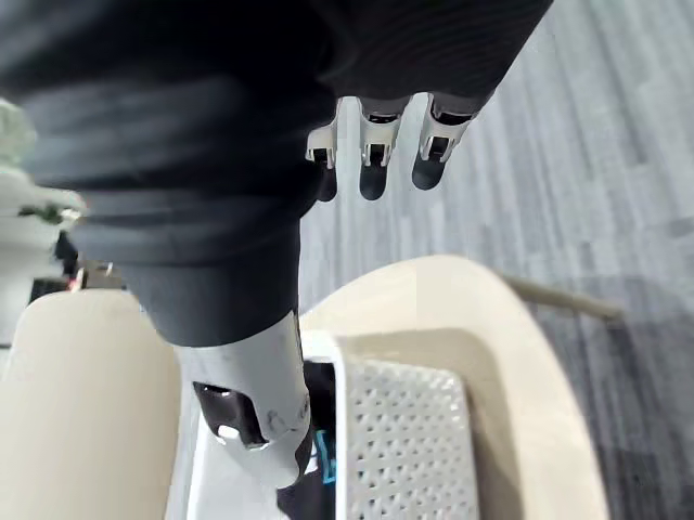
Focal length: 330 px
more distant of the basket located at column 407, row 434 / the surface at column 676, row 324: The surface at column 676, row 324.
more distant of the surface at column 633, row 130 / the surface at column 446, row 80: The surface at column 633, row 130.
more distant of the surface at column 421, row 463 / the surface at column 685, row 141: The surface at column 685, row 141.
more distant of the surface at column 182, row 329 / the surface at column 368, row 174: The surface at column 368, row 174.
